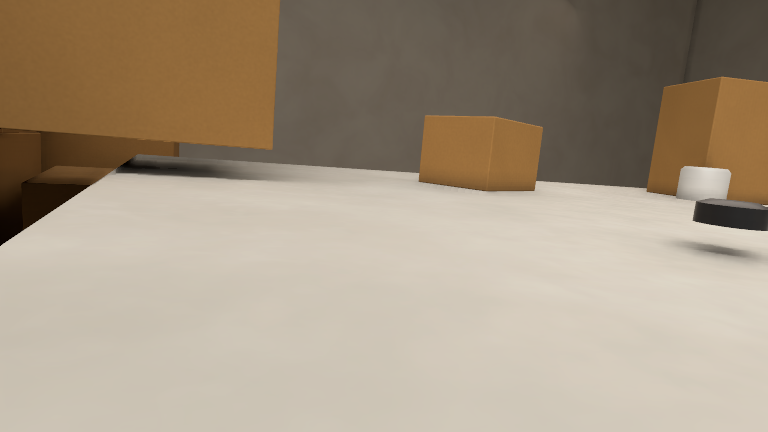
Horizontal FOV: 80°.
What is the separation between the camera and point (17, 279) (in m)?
0.187

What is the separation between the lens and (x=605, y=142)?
12.713 feet

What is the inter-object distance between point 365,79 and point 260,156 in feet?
2.695

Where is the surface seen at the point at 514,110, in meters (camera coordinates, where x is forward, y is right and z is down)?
(3.434, 0.972, -0.786)

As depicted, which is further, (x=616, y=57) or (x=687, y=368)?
(x=616, y=57)

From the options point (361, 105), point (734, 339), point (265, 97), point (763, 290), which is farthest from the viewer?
point (361, 105)

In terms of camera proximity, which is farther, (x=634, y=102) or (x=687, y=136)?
(x=634, y=102)

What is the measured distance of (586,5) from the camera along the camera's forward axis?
11.653ft

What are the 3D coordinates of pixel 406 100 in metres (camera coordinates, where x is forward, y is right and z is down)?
(3.058, 0.149, -0.766)

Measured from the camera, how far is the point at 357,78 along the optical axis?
9.496ft

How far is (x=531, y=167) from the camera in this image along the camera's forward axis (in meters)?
1.060

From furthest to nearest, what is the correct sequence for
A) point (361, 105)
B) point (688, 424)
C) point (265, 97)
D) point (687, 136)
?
point (361, 105), point (687, 136), point (265, 97), point (688, 424)

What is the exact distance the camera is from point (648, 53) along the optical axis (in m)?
3.912

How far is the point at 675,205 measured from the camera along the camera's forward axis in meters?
1.020

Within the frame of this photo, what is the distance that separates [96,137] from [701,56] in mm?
4628

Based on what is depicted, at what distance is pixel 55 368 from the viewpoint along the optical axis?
122 mm

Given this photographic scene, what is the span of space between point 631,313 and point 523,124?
0.845m

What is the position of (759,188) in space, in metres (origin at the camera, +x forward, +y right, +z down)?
(1.399, 1.140, -0.083)

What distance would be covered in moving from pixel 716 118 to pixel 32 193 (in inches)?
67.42

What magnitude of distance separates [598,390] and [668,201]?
3.962 ft

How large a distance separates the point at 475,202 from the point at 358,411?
591 mm

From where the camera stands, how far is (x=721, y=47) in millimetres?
3866

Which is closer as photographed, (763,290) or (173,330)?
(173,330)
